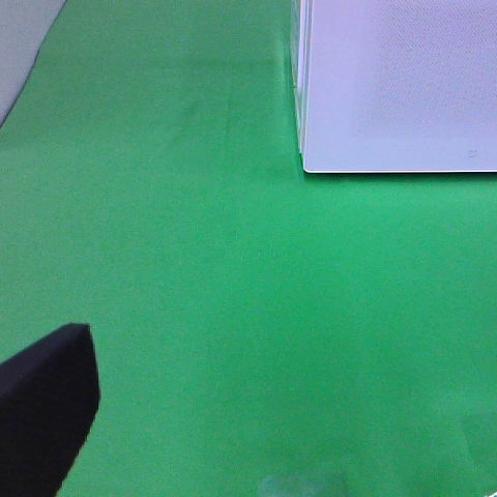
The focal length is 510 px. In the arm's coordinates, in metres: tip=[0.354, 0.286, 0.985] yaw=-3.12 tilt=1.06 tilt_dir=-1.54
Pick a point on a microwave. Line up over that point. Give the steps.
Microwave: pixel (473, 82)
Going straight down, the gripper lands: below the picture
Error right in the picture ≈ 0.158 m
Error up in the picture ≈ 0.348 m
Picture right, in the arm's axes = (cos(yaw), sin(yaw)) = (cos(-3.12), sin(-3.12)) = (-1.000, -0.022)
Picture up, in the arm's axes = (-sin(yaw), cos(yaw)) = (0.022, -1.000)
Move = error right × picture right + error up × picture up = 0.158 × (-1.000, -0.022) + 0.348 × (0.022, -1.000) = (-0.150, -0.351) m
New position = tip + move = (0.354, 0.286) + (-0.150, -0.351) = (0.204, -0.065) m
Length of the move = √((-0.150)² + (-0.351)²) = 0.382 m
Lined up before the move (within 0.02 m)? 0.382 ≥ 0.02, so no
